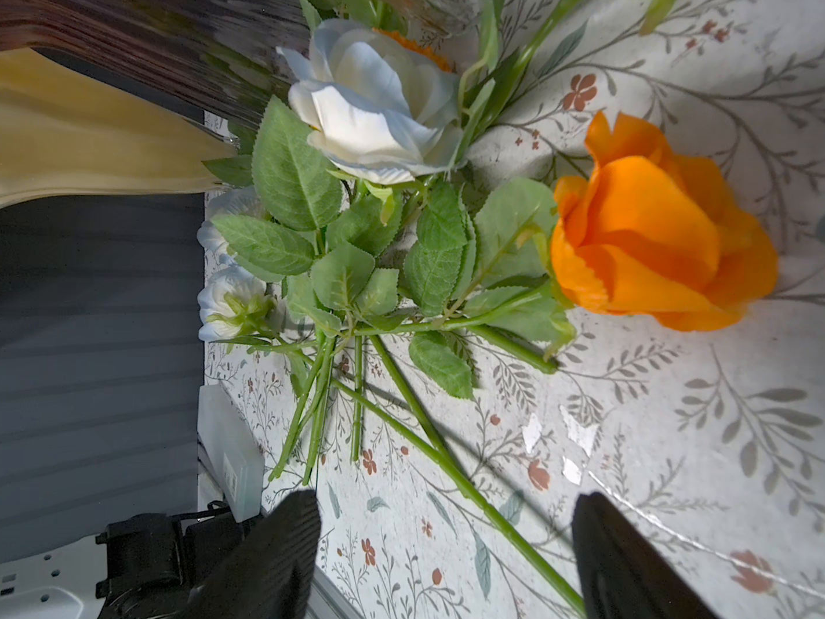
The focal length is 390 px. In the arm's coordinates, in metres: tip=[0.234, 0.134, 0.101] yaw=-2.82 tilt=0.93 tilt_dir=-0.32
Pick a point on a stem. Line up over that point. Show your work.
Stem: at (483, 331)
Where the gripper would land: (619, 429)
Gap right in the picture: about -0.069 m
Gap up in the picture: about 0.034 m
Picture right, in the arm's axes = (cos(yaw), sin(yaw)) = (cos(-2.82), sin(-2.82)) = (-0.949, -0.316)
Picture up, in the arm's axes = (-sin(yaw), cos(yaw)) = (0.316, -0.949)
Move = gap right * picture right + gap up * picture up = -0.069 * (-0.949, -0.316) + 0.034 * (0.316, -0.949) = (0.076, -0.010) m
Target = tip + move = (0.234, 0.134) + (0.076, -0.010) = (0.310, 0.124) m
Length of the move = sqrt(0.076^2 + (-0.010)^2) = 0.077 m
Lined up before moving (within 0.02 m)? 0.077 >= 0.02, so no
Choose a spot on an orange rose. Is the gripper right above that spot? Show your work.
Orange rose: at (657, 246)
Where the gripper would land: (619, 429)
Gap right in the picture: about 0.031 m
Gap up in the picture: about 0.062 m
Picture right, in the arm's axes = (cos(yaw), sin(yaw)) = (cos(-2.82), sin(-2.82)) = (-0.949, -0.316)
Picture up, in the arm's axes = (-sin(yaw), cos(yaw)) = (0.316, -0.949)
Move = gap right * picture right + gap up * picture up = 0.031 * (-0.949, -0.316) + 0.062 * (0.316, -0.949) = (-0.010, -0.069) m
Target = tip + move = (0.234, 0.134) + (-0.010, -0.069) = (0.224, 0.065) m
Length of the move = sqrt((-0.010)^2 + (-0.069)^2) = 0.070 m
Lined up (within 0.02 m)? 0.070 >= 0.02, so no
